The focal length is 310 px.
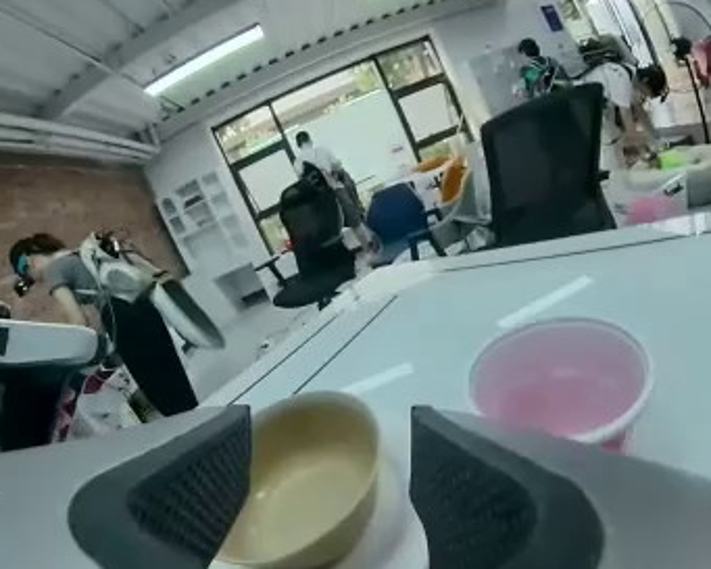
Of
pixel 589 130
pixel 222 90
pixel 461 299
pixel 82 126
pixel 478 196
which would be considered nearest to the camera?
pixel 461 299

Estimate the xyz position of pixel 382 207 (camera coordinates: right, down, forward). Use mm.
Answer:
(200, -551, 2221)

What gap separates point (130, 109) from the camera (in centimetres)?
277.7

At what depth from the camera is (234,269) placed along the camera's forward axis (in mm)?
4022

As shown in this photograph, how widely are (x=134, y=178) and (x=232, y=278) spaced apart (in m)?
1.933

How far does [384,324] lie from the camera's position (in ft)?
1.274

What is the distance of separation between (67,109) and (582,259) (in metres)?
3.487

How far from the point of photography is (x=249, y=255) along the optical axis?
3.993 meters

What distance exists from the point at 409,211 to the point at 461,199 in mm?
779

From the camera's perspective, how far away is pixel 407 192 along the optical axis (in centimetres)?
211.8

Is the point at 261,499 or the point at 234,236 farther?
the point at 234,236

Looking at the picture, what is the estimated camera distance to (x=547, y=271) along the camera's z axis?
0.328 m

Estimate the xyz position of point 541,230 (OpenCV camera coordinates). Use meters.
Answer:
(0.663, -0.182, 1.043)

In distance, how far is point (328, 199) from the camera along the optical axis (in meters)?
2.224

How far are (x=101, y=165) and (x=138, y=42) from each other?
1708mm

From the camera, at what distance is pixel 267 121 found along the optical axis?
12.675 ft

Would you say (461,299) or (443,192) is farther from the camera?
(443,192)
